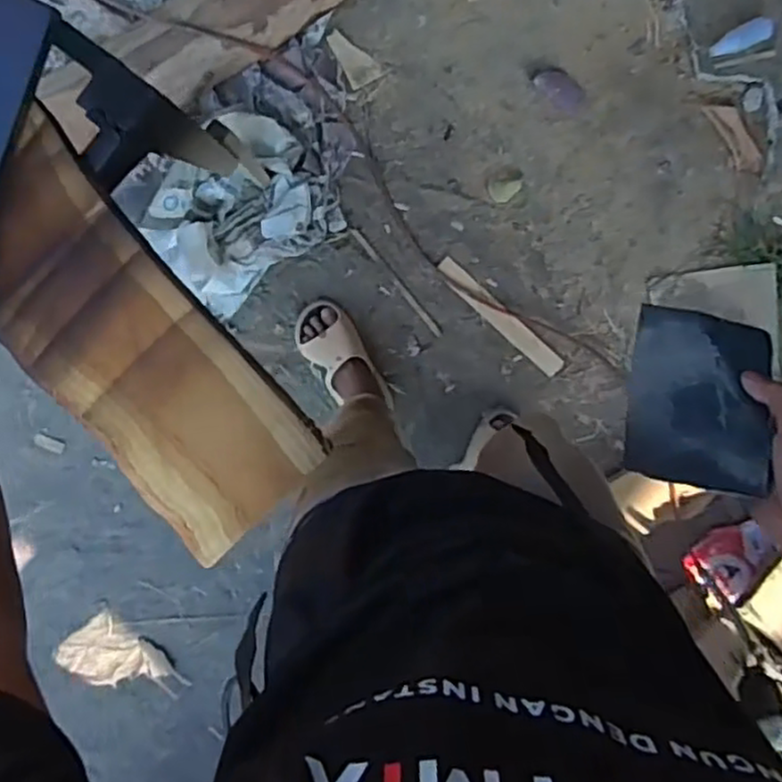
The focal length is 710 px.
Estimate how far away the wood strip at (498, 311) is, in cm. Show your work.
Edges: (439, 262), (560, 372)
Real size ≈ 33.8 cm
Apparent size = √((560 − 439)² + (372 − 262)²) = 164 px
Distance from the camera = focal length × real size ÷ apparent size = 710 × 33.8 ÷ 164 = 146.3 cm
